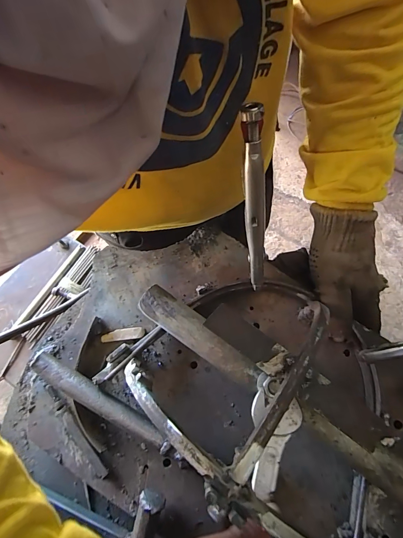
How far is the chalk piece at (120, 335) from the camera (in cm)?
33.6
